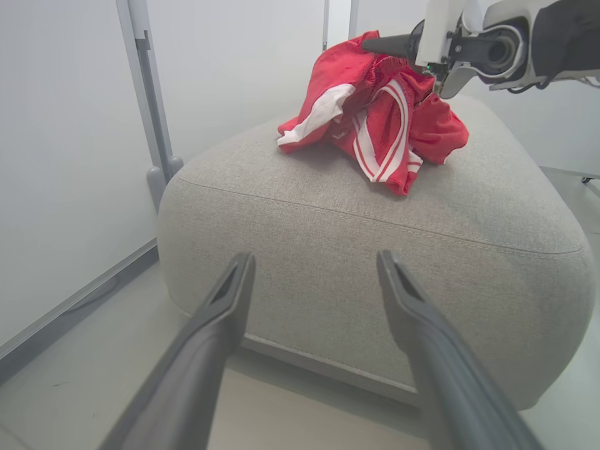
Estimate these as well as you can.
Of the two, the seat at <320, 206> and point <77, 17>, the farther is point <77, 17>.
Along the camera's viewing axis, point <106, 109> is 58cm out.
Measured point to point, the seat at <320, 206> and point <135, 336> are 49cm apart.
